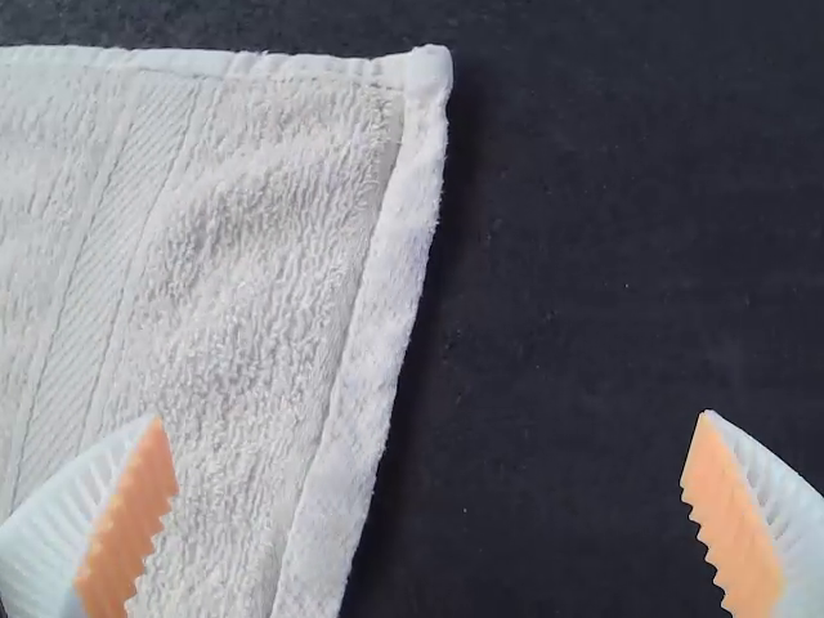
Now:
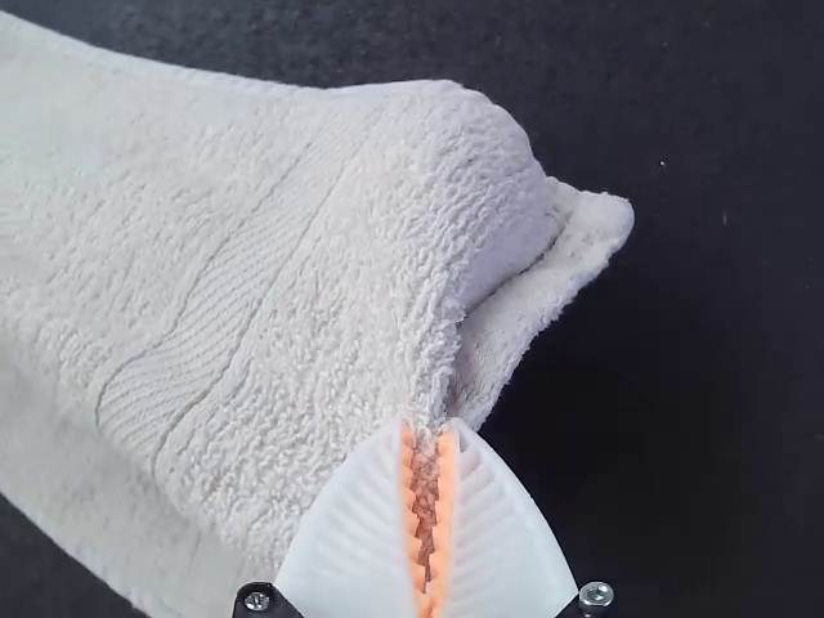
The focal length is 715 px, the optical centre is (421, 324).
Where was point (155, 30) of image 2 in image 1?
out of view
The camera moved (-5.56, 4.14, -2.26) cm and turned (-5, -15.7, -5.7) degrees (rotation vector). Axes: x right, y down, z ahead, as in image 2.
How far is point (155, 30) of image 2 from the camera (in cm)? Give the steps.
Same point in image 1: out of view, so can't triangulate
Depth ~ 25.7 cm
